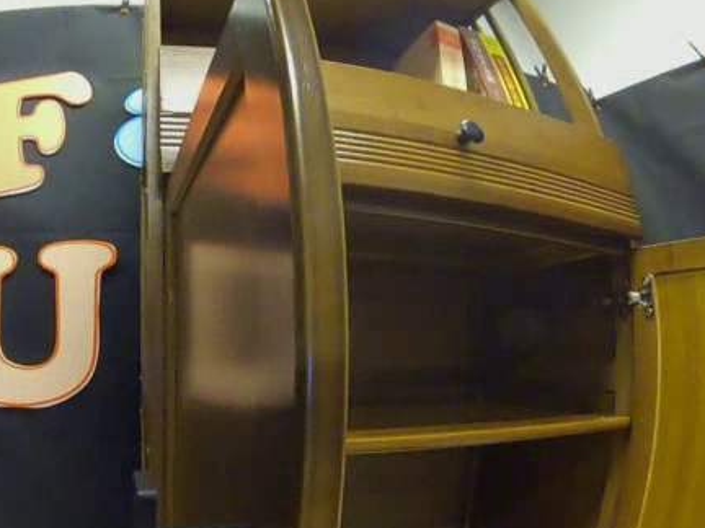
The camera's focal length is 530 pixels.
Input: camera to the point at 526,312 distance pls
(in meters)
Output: About 0.827 m.
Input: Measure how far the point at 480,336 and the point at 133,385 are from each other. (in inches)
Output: Around 25.4 in, point to point.
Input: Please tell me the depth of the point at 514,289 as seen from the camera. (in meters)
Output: Maybe 0.863 m.
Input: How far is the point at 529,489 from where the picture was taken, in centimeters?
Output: Somewhere near 73.7 cm.
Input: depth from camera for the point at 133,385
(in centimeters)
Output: That's 83.3 cm.
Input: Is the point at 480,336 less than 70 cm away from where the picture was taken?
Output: no
